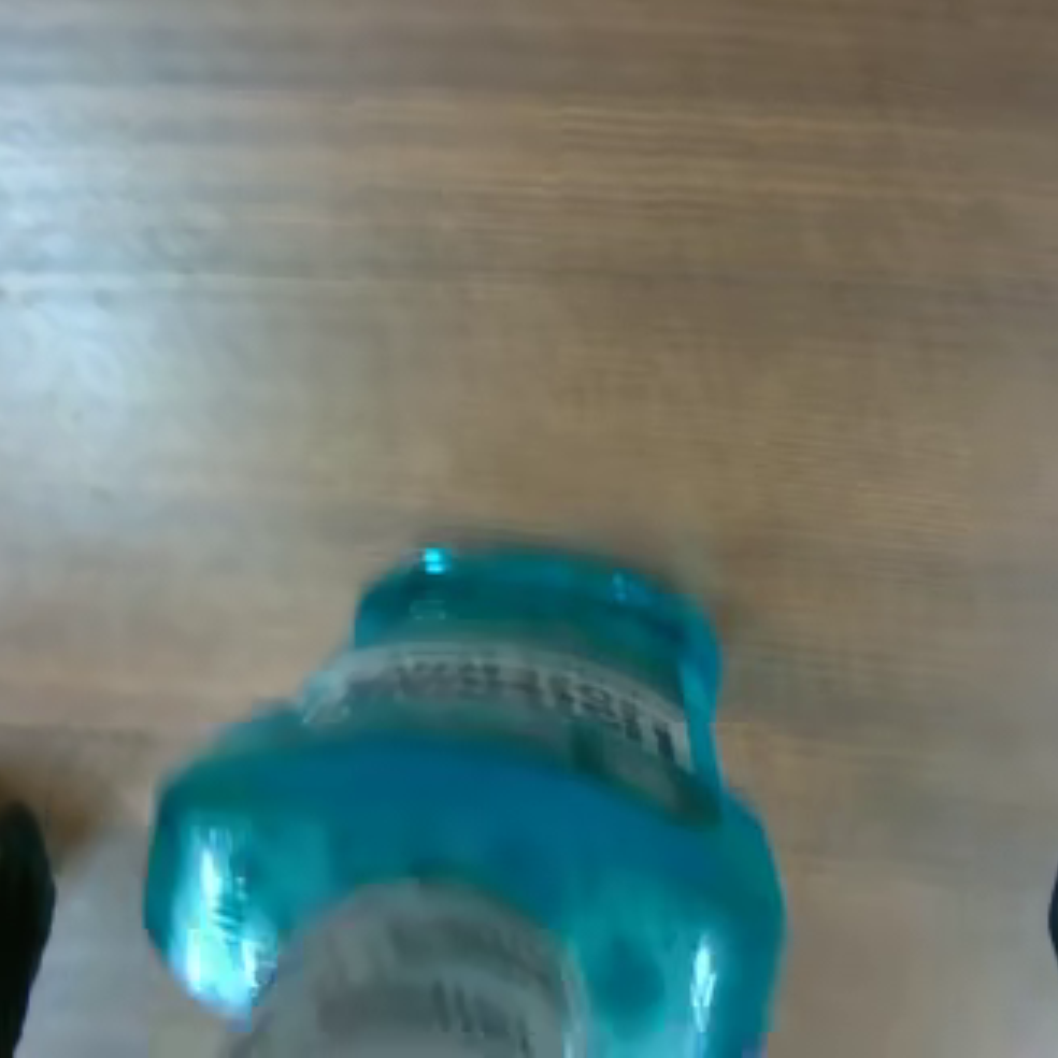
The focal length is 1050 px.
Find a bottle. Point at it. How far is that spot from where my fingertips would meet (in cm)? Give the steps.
Where the fingertips would meet: at (549, 859), depth ~ 9.5 cm
Bottle: at (466, 869), depth ~ 11.1 cm
Ahead = object depth - fingertip depth = 11.1 - 9.5 = 1.6 cm
Right of the fingertips ~ -0.9 cm
Down from the fingertips ~ 0.7 cm
Total distance = sqrt(ahead**2 + right**2 + down**2) = sqrt(1.6**2 + (-0.9)**2 + 0.7**2) = 2.0 cm
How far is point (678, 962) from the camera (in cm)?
11.3
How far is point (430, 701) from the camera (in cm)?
13.9
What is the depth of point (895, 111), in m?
0.23
